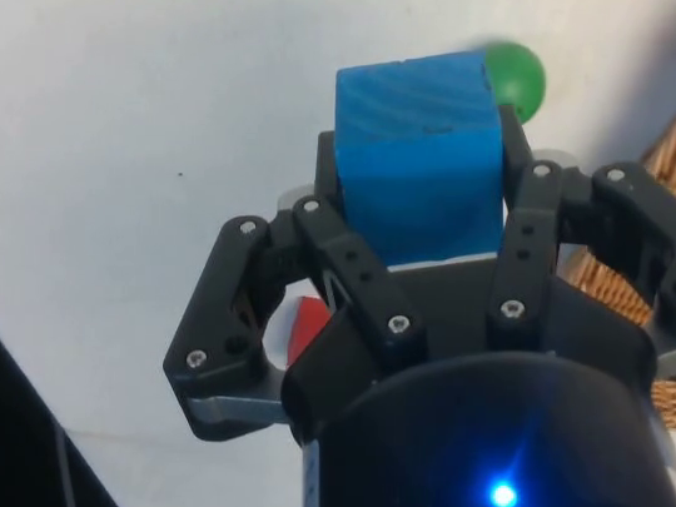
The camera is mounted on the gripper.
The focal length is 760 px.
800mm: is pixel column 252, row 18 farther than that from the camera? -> Nope
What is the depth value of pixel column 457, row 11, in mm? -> 389mm
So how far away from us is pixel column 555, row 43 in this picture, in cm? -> 40.0cm
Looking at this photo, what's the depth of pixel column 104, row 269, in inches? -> 20.4in
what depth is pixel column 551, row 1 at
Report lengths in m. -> 0.385m
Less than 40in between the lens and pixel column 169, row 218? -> Yep
